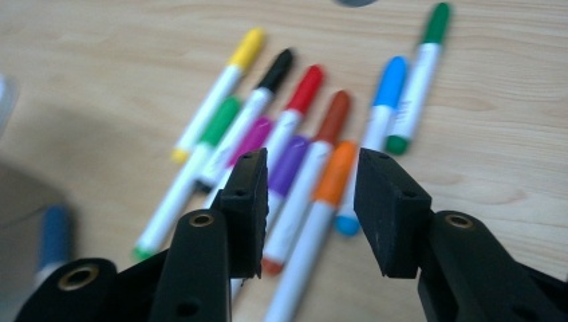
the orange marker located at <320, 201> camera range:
178 millimetres
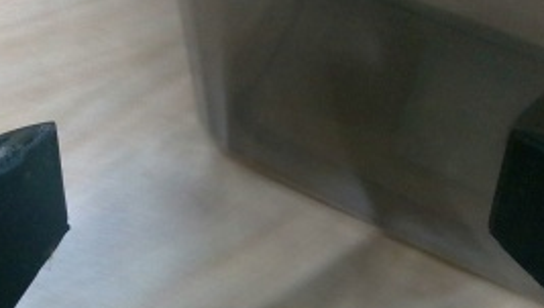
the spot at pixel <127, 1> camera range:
199 millimetres
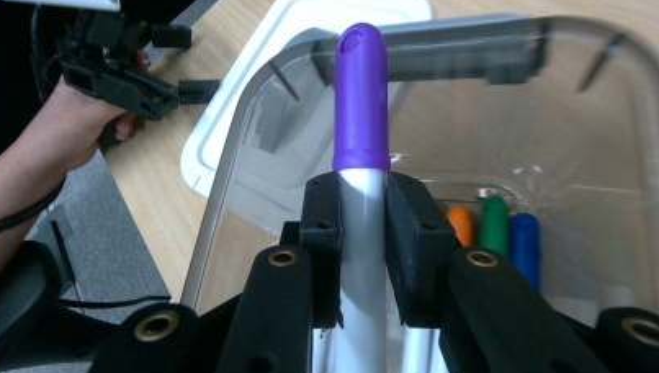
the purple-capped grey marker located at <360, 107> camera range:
108 millimetres
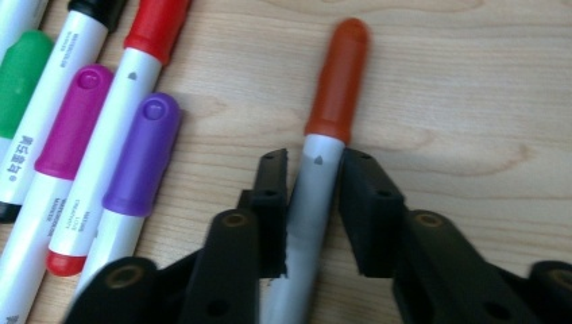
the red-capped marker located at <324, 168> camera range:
93 millimetres
